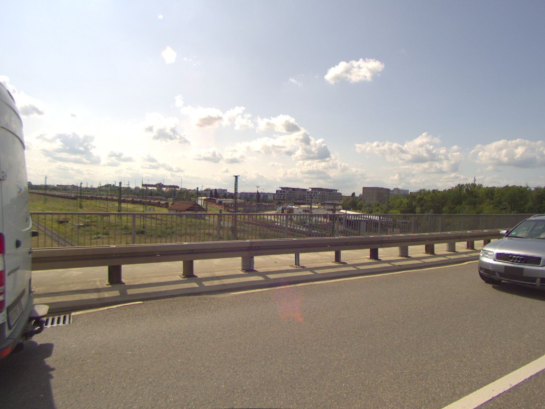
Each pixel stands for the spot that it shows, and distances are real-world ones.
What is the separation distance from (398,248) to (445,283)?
3.13 m

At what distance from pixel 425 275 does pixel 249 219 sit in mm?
4967

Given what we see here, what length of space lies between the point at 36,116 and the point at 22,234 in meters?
0.87

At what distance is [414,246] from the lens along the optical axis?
38.8ft

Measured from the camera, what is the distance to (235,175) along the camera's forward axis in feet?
245

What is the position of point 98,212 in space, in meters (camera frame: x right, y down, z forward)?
(-4.21, 0.19, 7.91)

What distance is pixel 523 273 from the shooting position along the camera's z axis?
586 cm

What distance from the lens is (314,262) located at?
8.09 meters

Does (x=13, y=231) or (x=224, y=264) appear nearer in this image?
(x=13, y=231)

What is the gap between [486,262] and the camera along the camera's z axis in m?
6.88

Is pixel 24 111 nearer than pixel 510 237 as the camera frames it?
Yes

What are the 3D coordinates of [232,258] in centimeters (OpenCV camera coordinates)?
(-97, 125, 810)

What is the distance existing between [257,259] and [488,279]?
5.13 metres

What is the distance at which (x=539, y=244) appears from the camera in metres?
6.52

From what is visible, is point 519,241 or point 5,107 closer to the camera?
point 5,107

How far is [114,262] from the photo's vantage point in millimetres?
5474

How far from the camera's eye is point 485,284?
7.06 m

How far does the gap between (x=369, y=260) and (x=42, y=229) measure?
25.9 feet

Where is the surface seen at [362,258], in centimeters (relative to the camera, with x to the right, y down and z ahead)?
(238, 138, 905)

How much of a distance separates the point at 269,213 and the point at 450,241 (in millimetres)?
6217

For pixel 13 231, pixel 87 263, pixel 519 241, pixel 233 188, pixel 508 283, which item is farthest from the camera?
pixel 233 188

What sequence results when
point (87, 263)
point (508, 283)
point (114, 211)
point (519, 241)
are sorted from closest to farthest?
1. point (87, 263)
2. point (519, 241)
3. point (508, 283)
4. point (114, 211)

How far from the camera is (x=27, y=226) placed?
239 cm
